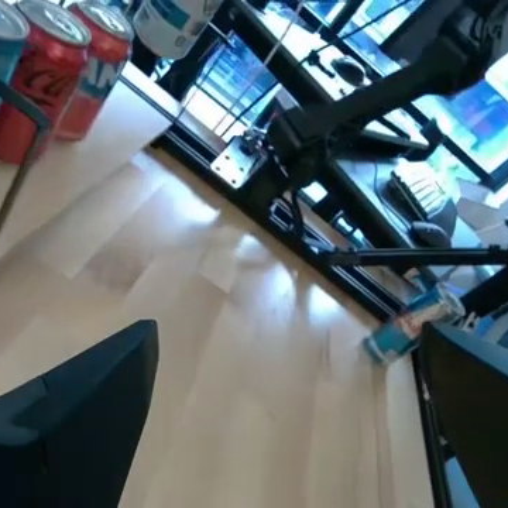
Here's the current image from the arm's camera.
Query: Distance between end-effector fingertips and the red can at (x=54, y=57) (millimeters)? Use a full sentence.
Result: From the end effector fingertips to the red can at (x=54, y=57) it is 308 mm.
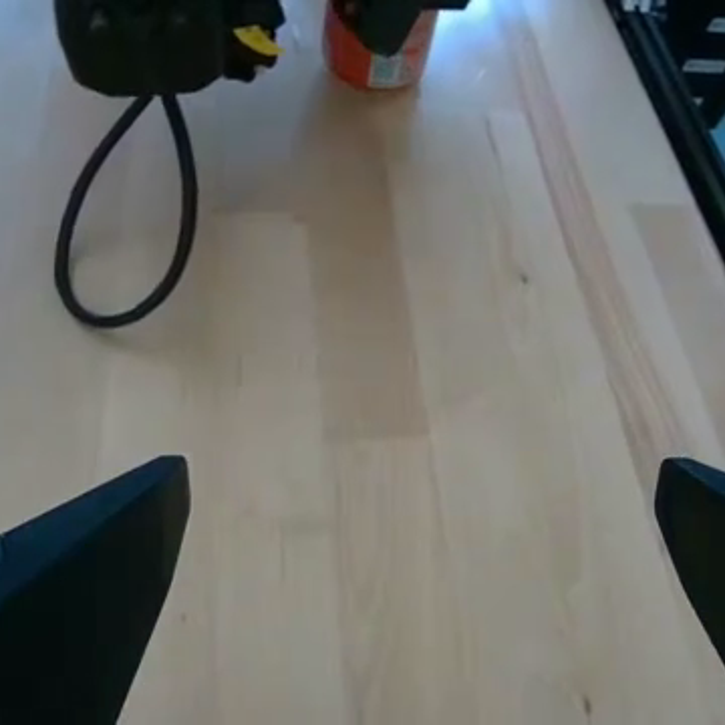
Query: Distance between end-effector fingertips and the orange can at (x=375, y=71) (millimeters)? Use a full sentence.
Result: From the end effector fingertips to the orange can at (x=375, y=71) it is 338 mm.
